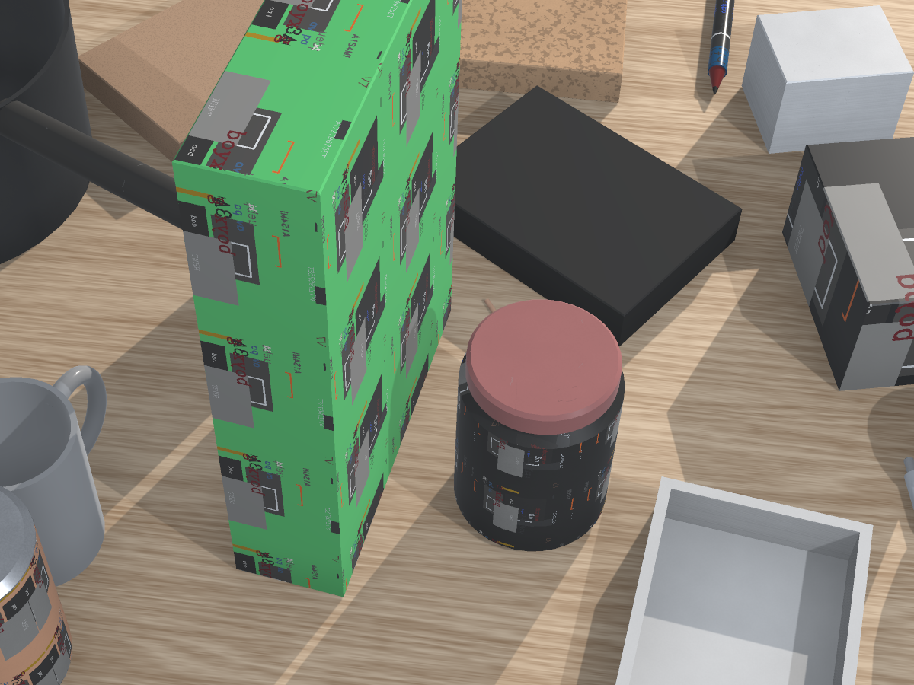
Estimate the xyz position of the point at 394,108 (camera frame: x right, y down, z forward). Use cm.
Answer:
(-2.7, -10.0, 66.9)

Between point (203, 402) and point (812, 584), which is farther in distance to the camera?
point (203, 402)

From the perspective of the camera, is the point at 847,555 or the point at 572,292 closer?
the point at 847,555

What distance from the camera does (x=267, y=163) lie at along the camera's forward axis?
23.32 inches

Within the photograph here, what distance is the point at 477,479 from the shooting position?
798 millimetres

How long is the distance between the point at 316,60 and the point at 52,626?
304mm

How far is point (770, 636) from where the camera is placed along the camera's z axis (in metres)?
0.80

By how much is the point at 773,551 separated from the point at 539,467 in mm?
152

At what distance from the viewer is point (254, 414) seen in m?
0.71

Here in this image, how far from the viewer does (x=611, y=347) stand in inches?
30.30

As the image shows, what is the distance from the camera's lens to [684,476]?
867 millimetres

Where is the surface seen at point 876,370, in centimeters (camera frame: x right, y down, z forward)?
(23.8, 1.6, 89.5)

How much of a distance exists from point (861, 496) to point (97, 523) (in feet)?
1.35

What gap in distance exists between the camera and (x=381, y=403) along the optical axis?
2.604 ft

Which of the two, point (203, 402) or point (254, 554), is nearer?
point (254, 554)

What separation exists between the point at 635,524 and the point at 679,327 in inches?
5.63

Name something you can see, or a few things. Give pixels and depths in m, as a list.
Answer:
- box (544, 46): 1.053 m

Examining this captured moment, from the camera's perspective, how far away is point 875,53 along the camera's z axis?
1.00 metres
